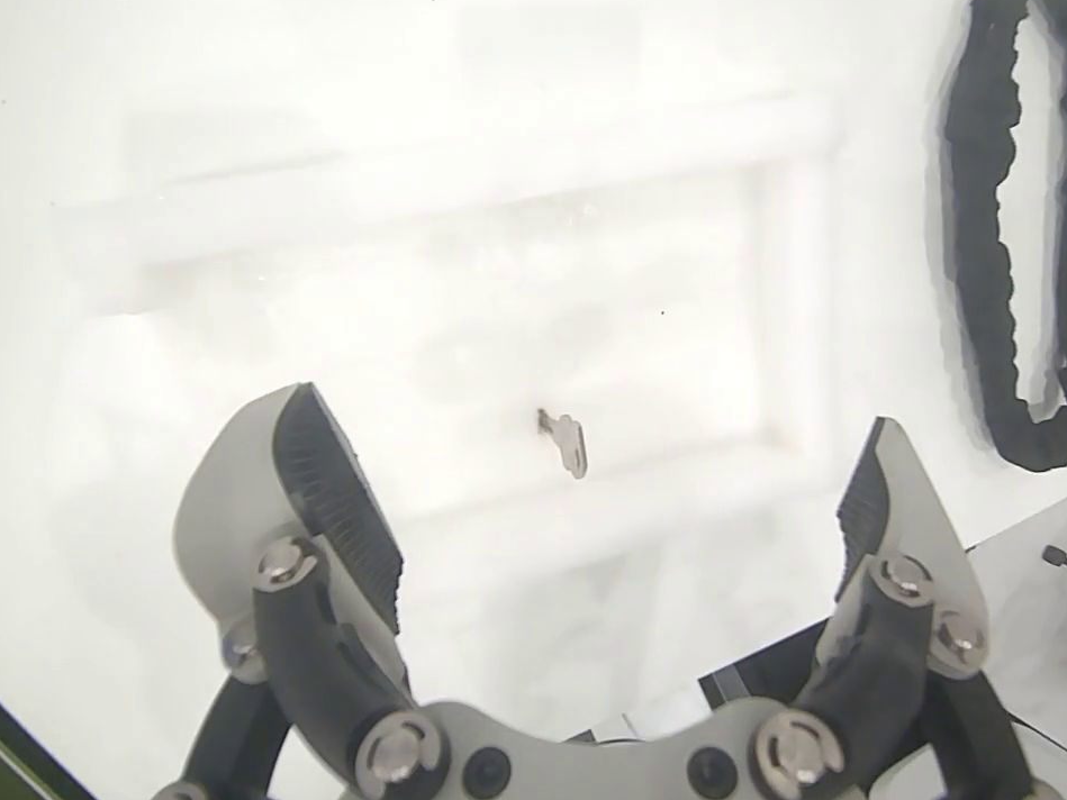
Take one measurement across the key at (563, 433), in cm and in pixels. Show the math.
True span ≈ 3.0 cm
Opposite edges: (546, 410), (587, 466)
Apparent span = √((587 - 546)² + (466 - 410)²) = 69 px
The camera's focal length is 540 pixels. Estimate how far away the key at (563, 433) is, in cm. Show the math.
Distance = focal length · true span / apparent span = 540 · 3.0 / 69 = 23.5 cm
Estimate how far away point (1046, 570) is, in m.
1.512
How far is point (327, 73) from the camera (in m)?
0.188
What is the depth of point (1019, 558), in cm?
148.2
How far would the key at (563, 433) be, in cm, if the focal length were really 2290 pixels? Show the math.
Distance = focal length · true span / apparent span = 2290 · 3.0 / 69 = 99.6 cm
